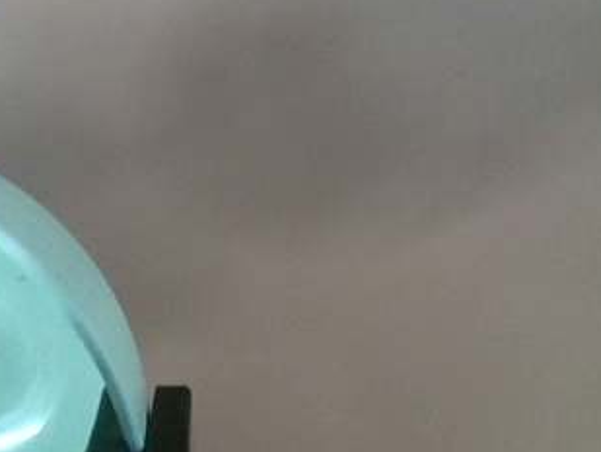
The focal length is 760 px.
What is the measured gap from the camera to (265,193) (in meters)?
0.34

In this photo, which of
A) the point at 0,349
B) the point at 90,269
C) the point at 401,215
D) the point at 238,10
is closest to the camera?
the point at 90,269

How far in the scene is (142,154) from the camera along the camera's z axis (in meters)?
0.32

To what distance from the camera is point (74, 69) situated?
0.30 m

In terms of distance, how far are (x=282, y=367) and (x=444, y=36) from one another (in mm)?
172

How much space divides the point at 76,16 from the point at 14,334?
0.16 metres

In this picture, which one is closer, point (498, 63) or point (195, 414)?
point (498, 63)

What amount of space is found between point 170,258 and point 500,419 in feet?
0.60

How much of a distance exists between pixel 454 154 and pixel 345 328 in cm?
9.7

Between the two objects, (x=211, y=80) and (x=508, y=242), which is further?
(x=508, y=242)

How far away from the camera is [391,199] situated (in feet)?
1.12

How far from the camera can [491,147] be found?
0.33m

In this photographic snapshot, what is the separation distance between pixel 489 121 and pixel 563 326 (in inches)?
4.31

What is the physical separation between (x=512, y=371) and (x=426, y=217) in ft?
0.31

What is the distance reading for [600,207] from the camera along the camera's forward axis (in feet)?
1.15

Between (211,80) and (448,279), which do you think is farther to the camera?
(448,279)

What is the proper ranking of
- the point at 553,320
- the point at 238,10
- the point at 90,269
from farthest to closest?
the point at 553,320, the point at 238,10, the point at 90,269

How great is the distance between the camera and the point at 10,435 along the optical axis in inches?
7.59

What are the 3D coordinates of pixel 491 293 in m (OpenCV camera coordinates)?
(0.086, 0.030, 0.365)

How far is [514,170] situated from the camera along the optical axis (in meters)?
0.34

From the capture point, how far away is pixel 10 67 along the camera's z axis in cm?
30.2

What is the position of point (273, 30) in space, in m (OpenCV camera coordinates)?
(-0.011, -0.080, 0.305)

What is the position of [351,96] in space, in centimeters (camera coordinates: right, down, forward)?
(2.1, -5.5, 32.0)
